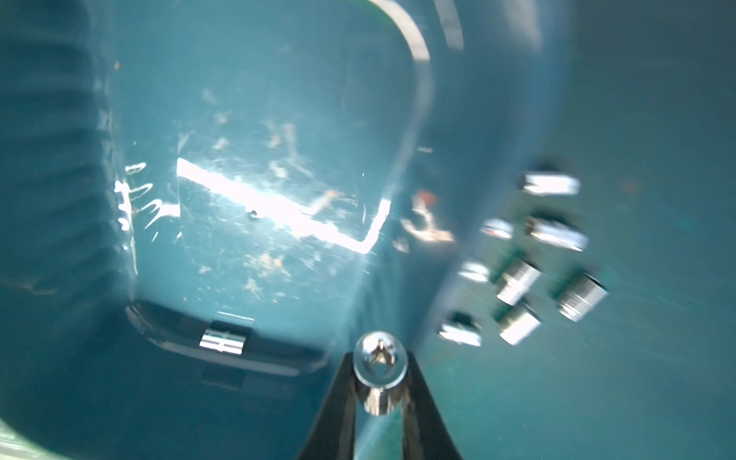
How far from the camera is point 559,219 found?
0.151m

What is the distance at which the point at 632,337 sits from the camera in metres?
0.194

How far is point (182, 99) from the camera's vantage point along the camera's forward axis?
0.119 meters

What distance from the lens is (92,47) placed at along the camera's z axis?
10.9 centimetres

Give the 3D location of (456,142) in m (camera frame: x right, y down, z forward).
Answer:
(0.043, -0.040, 0.131)

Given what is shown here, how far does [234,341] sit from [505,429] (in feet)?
0.791

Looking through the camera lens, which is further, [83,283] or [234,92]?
[83,283]

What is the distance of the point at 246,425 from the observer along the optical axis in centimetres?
16.7

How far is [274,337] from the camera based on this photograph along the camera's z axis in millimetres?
185

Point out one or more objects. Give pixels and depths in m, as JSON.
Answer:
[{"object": "socket", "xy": [381, 366], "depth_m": 0.085}]

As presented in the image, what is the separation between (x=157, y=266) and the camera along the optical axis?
0.159 metres

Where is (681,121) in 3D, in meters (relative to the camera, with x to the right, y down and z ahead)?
(0.150, -0.048, 0.129)

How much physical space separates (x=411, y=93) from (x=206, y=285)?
0.507ft

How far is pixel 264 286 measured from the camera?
16.6 cm

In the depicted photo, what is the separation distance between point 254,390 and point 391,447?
153mm

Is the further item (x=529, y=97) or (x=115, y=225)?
(x=115, y=225)

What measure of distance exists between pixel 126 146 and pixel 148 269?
69 millimetres

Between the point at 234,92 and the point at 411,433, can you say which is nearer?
the point at 411,433
